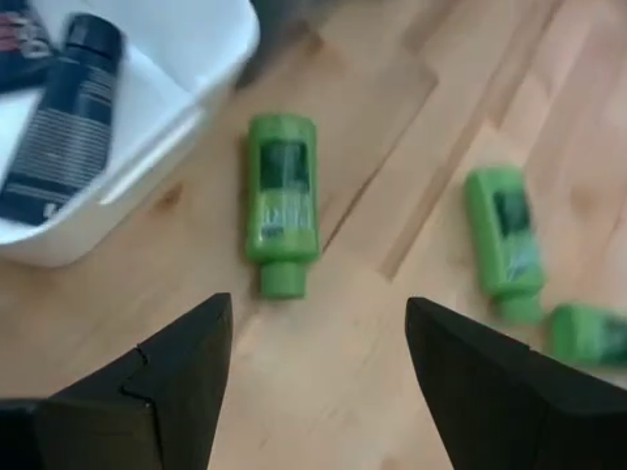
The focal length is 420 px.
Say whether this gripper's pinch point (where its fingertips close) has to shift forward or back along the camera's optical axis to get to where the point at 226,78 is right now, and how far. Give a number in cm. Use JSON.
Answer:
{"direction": "forward", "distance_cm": 5.6}

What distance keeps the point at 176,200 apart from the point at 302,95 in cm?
10.7

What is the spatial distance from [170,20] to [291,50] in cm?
9.5

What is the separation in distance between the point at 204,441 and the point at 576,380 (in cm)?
6.6

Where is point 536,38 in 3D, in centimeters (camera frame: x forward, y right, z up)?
(37.7, 19.0, 16.9)

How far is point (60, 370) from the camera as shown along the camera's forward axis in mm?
181

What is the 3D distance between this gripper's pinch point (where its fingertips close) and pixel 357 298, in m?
0.14

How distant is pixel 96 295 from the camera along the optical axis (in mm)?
194

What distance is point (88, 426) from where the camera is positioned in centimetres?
4.1

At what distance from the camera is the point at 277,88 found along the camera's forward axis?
0.27 meters

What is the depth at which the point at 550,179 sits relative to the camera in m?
0.33

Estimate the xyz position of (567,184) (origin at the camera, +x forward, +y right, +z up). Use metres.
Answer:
(0.338, 0.194, 0.039)

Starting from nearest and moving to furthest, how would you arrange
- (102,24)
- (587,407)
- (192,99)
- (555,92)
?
(587,407) < (192,99) < (102,24) < (555,92)

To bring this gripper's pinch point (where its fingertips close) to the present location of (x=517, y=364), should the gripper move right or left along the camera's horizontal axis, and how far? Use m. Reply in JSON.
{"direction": "right", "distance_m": 0.031}

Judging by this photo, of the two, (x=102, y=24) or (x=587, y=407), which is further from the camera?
(x=102, y=24)

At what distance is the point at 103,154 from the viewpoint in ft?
0.65

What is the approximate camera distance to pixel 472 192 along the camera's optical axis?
283mm

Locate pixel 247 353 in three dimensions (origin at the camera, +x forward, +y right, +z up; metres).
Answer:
(0.214, -0.034, -0.061)

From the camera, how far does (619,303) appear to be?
32.3 centimetres

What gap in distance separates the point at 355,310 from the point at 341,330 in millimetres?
15

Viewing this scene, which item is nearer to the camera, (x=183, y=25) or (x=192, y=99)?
(x=192, y=99)

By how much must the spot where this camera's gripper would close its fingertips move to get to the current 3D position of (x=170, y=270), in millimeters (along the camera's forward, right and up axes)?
(101, -75, 2)

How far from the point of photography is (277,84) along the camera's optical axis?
0.870 feet

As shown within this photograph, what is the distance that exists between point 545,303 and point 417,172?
0.408ft

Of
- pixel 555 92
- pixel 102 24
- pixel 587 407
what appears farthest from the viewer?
pixel 555 92

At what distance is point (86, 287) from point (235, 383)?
0.09 m
